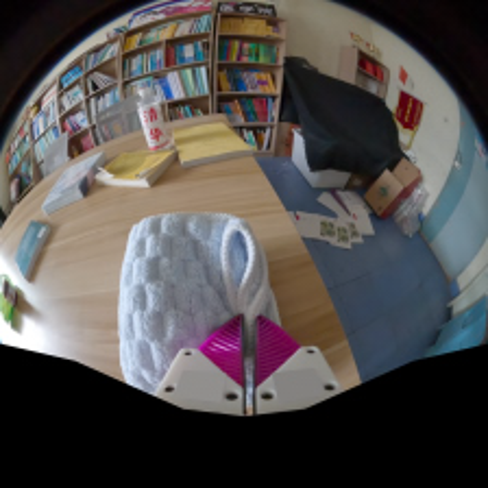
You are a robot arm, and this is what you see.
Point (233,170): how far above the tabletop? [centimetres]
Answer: 0.0
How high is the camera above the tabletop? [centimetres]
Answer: 22.7
